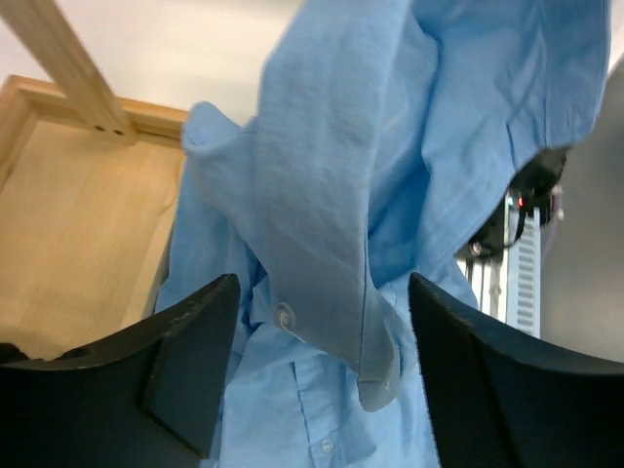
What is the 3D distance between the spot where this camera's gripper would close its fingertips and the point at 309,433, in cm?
25.0

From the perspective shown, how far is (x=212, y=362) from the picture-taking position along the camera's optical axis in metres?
0.11

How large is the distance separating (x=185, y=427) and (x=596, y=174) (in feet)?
1.91

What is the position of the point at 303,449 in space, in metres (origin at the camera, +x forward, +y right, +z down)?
(0.336, -0.012, 0.191)

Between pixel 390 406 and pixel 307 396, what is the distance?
0.08 metres

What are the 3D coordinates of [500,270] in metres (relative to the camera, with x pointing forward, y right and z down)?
(0.443, 0.215, 0.042)

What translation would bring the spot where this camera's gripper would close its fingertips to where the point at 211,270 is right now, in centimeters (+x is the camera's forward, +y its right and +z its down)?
(25.0, -11.2, 1.9)

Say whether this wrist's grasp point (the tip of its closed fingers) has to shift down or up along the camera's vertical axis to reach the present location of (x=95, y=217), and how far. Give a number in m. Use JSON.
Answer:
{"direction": "up", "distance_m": 0.038}

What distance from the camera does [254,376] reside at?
33.6 cm

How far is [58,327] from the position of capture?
39.3 centimetres

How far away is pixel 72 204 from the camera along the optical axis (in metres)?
0.44

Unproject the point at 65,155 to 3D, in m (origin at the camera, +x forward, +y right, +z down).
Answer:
(0.455, -0.304, -0.096)

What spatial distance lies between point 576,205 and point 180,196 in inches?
18.81

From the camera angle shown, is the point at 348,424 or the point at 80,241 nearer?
the point at 348,424

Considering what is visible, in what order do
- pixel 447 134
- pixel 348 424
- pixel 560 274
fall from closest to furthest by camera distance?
pixel 447 134 < pixel 348 424 < pixel 560 274

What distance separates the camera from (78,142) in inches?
18.19

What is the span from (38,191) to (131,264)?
147mm

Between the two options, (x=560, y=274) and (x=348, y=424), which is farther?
(x=560, y=274)

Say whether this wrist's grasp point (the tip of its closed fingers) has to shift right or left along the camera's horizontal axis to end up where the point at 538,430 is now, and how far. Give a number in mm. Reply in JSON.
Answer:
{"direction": "right", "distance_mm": 34}

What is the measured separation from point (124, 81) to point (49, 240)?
22.9cm

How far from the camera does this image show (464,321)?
95 millimetres

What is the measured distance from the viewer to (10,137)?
0.43 meters

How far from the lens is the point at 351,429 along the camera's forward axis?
33.5cm

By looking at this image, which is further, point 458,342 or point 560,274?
point 560,274

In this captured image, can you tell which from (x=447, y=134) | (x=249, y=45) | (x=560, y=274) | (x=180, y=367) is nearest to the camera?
(x=180, y=367)

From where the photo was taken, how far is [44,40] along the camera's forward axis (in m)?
0.32

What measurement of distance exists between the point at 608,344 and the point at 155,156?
1.870 ft
